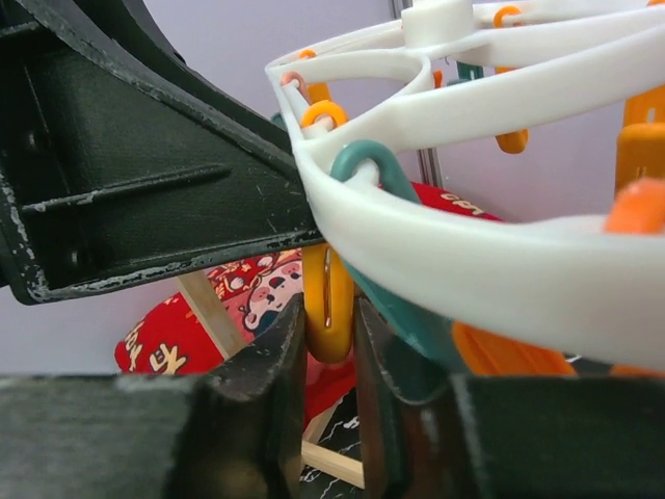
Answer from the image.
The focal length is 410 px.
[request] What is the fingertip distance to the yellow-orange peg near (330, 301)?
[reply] Around 2.4 cm.
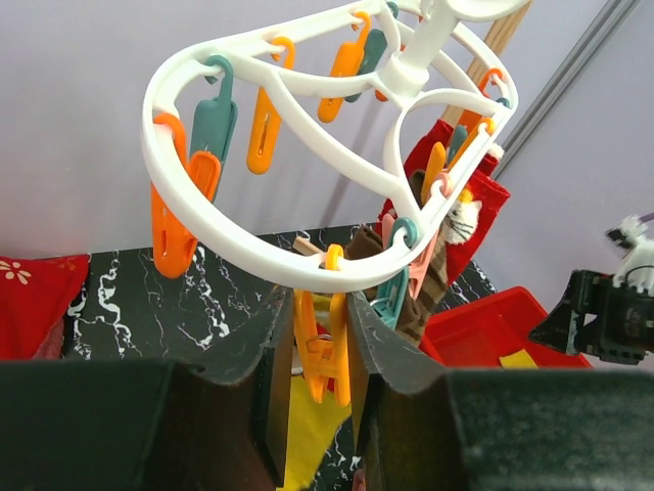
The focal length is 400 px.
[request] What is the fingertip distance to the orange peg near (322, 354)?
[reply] Around 3.1 cm.
